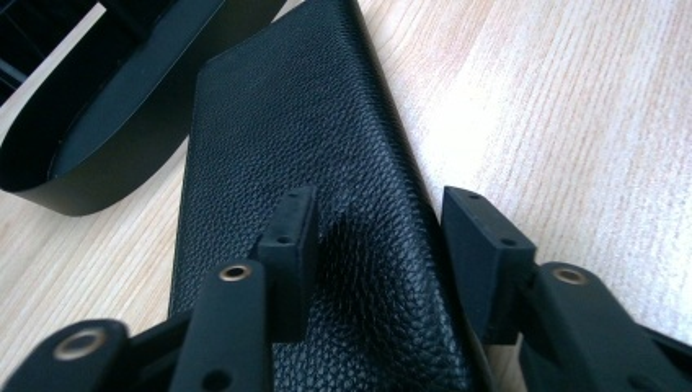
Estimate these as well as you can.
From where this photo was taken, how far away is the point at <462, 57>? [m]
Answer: Around 0.14 metres.
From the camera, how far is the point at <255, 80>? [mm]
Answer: Looks like 169 millimetres.
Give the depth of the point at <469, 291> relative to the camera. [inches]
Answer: Close to 3 inches.
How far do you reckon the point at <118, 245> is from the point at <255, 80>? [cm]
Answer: They're about 11 centimetres apart.
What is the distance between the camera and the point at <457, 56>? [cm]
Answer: Around 15 centimetres.
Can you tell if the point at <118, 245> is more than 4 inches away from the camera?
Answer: Yes
